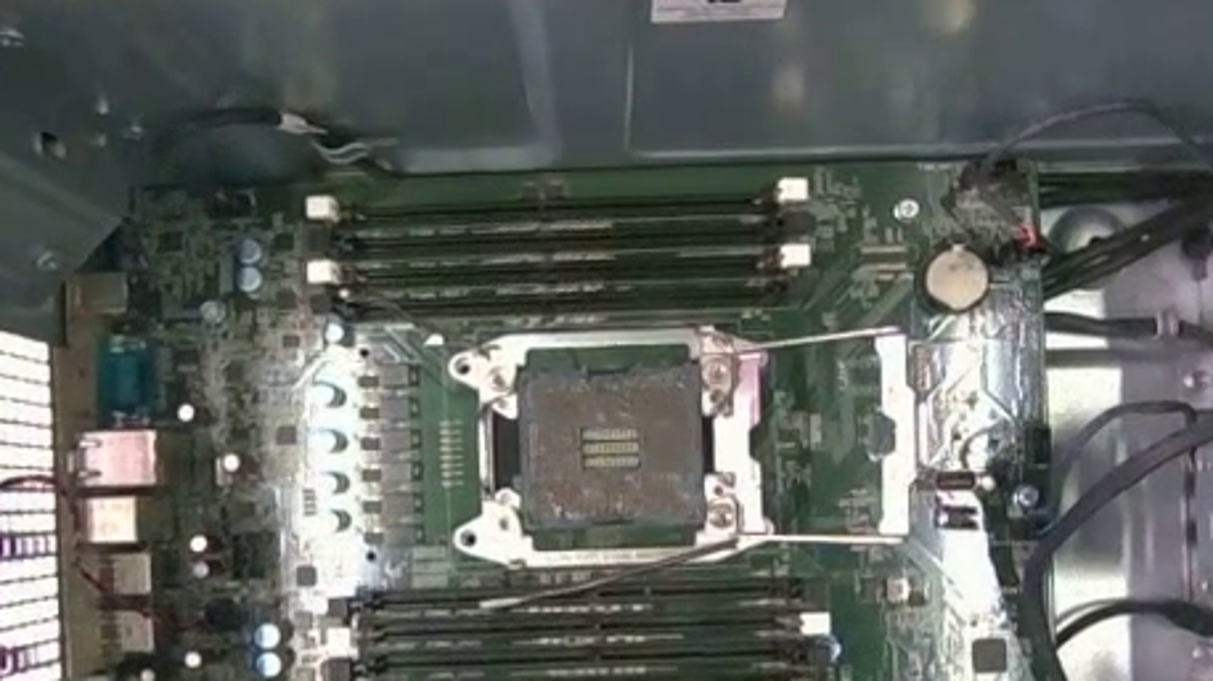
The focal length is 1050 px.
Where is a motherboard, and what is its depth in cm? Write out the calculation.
Position in the image: (485, 472)
Endpoints: (95, 595), (986, 553)
Apparent span = sqrt((986 - 95)**2 + (595 - 553)**2) = 892 px
True span ~ 28.6 cm
Depth = focal length * true span / apparent span = 1050 * 28.6 / 892 = 33.7 cm
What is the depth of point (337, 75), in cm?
27.0
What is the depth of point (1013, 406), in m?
0.343
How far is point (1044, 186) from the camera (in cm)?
35.8
